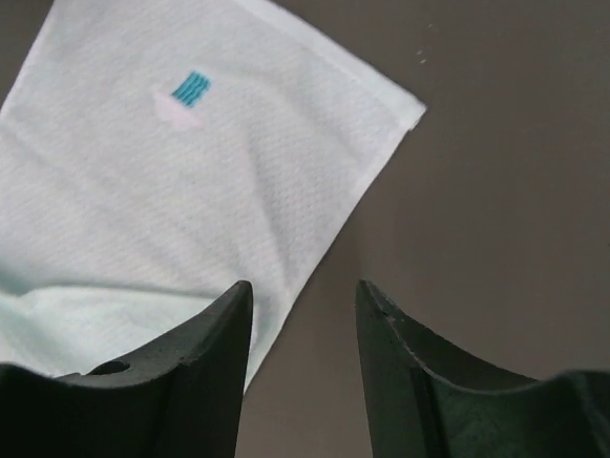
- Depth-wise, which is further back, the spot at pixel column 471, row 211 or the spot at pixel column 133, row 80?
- The spot at pixel column 133, row 80 is further away.
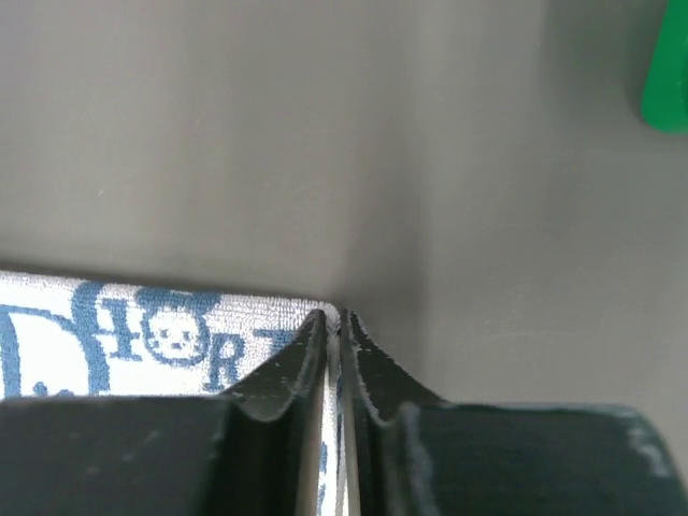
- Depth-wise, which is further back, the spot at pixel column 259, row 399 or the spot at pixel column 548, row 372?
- The spot at pixel column 548, row 372 is further away.
